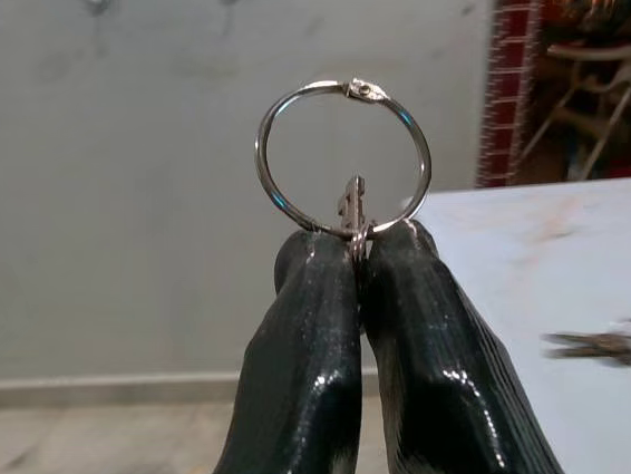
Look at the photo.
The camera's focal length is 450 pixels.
Question: Depth estimate for point 69,183, please.
Answer: 0.951 metres

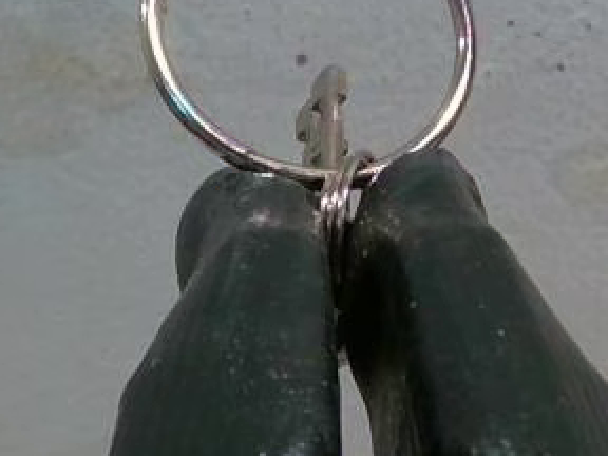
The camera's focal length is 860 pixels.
Question: Depth estimate for point 64,237, please.
Answer: 0.345 metres

